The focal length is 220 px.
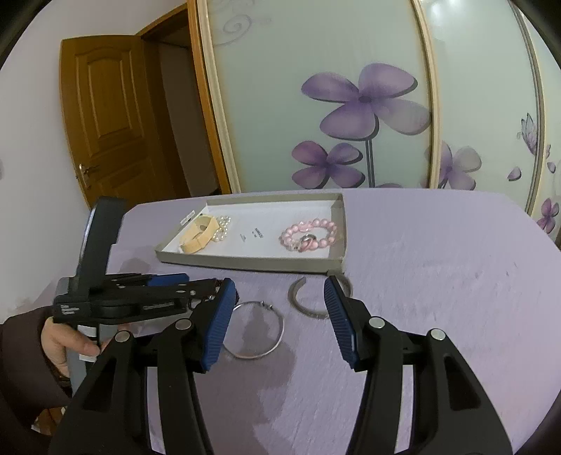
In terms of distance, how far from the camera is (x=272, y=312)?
0.715 ft

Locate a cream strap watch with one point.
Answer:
(198, 235)

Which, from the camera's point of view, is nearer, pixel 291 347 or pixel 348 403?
pixel 348 403

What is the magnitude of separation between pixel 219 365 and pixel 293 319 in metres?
0.088

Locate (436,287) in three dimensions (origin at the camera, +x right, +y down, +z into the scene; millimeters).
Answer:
(182, 70, 196)

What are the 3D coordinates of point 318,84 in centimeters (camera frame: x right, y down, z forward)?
(13.0, -48.9, 61.6)

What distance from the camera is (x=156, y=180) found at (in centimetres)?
154.3

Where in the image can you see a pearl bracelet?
(222,227)

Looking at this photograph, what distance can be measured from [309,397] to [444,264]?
0.228 meters

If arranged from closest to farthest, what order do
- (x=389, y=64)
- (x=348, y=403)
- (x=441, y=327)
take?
1. (x=348, y=403)
2. (x=441, y=327)
3. (x=389, y=64)

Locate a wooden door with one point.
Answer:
(101,119)

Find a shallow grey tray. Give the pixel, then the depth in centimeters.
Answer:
[245,263], 26.9 centimeters

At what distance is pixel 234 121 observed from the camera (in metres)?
0.749

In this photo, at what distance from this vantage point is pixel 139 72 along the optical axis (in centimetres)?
112.1

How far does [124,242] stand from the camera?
0.412m

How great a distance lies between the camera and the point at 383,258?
10.15 inches

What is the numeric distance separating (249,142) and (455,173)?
0.868 meters

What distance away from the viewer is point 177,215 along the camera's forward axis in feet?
1.603

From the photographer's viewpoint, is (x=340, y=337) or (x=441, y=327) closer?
(x=340, y=337)

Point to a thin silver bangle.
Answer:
(256, 330)

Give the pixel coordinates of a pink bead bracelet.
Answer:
[309,235]

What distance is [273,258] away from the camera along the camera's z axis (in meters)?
0.255

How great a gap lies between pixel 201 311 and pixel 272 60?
0.805 m
